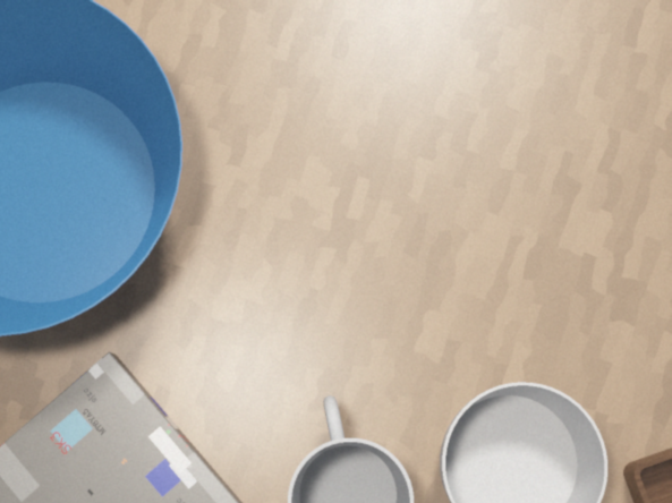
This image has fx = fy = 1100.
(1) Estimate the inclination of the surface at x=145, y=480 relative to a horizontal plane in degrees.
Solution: 0
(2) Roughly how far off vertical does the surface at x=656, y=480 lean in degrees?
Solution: 90
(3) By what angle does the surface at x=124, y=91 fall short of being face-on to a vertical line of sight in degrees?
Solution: 71
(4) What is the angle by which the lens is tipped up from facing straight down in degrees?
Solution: 10
